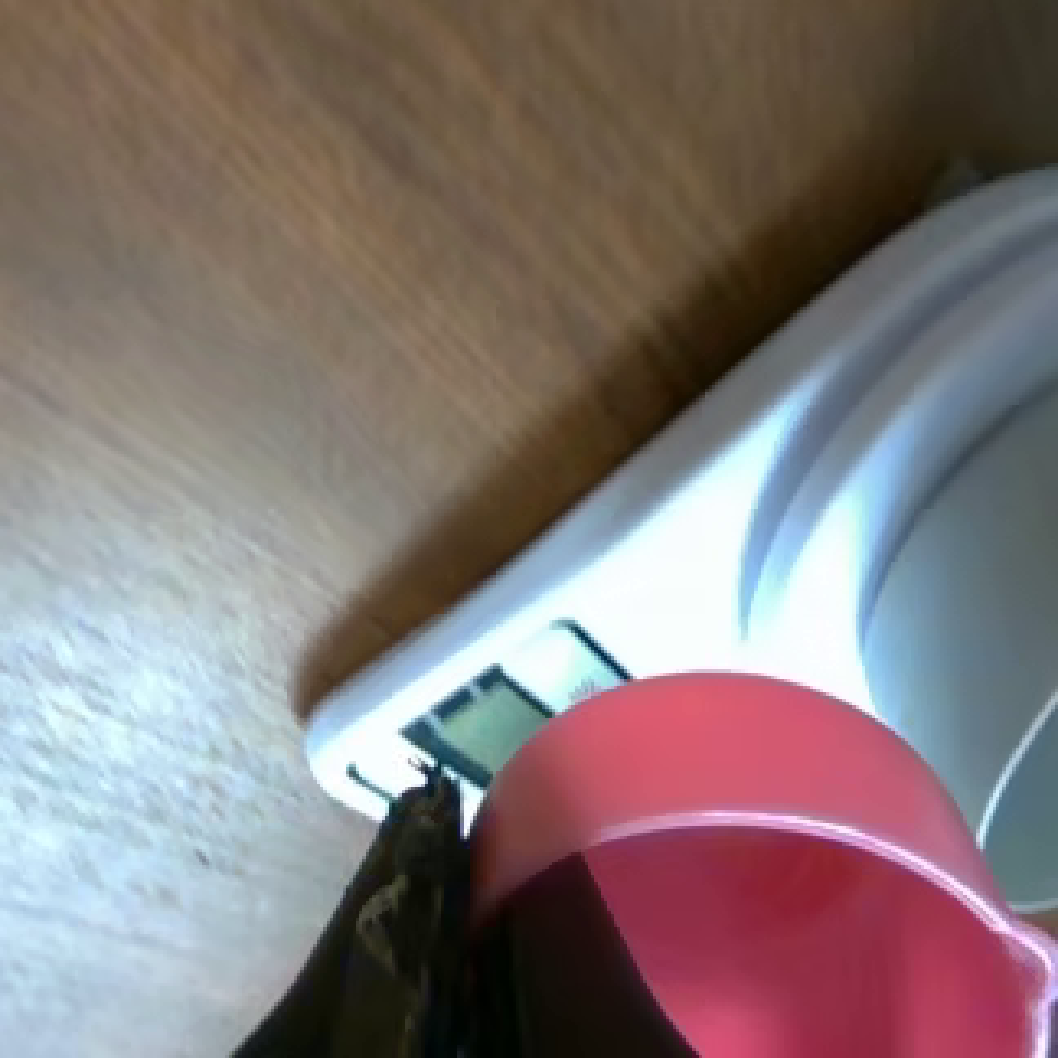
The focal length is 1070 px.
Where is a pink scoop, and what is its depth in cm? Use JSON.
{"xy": [817, 889], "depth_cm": 8.8}
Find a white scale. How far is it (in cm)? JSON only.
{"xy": [703, 569], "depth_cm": 21.4}
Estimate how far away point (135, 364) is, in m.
0.17
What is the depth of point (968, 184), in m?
0.22
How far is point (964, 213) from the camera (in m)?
0.21
